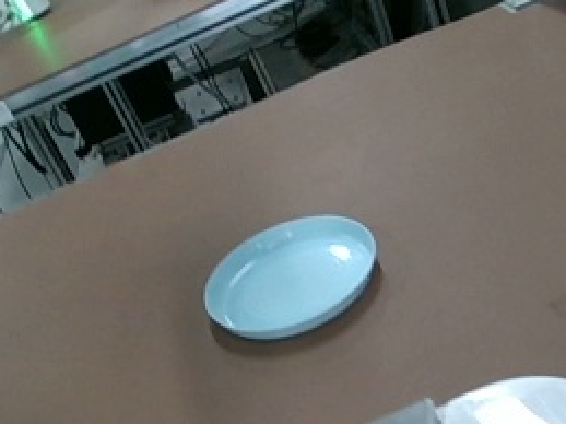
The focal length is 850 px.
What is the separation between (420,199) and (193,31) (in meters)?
1.12

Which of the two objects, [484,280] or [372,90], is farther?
[372,90]

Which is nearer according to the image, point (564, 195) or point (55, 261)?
point (564, 195)

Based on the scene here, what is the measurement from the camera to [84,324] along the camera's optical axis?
0.97m

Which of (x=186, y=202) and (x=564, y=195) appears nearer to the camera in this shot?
(x=564, y=195)

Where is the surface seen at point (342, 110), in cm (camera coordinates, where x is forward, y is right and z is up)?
(121.3, 8.2, 14.1)

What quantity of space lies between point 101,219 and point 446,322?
60.6cm

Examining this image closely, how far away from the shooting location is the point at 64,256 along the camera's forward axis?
1136mm

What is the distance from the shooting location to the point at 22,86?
6.370 feet

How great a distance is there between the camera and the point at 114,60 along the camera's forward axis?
1929mm

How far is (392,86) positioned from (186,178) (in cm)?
31.8

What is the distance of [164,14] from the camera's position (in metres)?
2.00

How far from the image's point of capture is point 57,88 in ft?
6.34

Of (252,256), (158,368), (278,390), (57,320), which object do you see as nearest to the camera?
(278,390)

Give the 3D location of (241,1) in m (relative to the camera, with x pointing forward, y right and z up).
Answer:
(1.914, -0.094, 0.464)

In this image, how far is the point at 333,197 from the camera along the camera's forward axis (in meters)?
1.01

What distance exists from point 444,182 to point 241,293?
0.26 metres

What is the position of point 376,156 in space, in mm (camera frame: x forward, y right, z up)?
(1062, 115, 67)

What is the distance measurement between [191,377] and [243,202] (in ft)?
1.06

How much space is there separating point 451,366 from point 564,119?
0.40 m

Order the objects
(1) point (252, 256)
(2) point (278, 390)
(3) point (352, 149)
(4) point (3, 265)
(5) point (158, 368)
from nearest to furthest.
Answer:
(2) point (278, 390) → (5) point (158, 368) → (1) point (252, 256) → (3) point (352, 149) → (4) point (3, 265)

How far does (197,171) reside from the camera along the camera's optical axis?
47.90 inches

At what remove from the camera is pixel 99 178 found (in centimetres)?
132.9
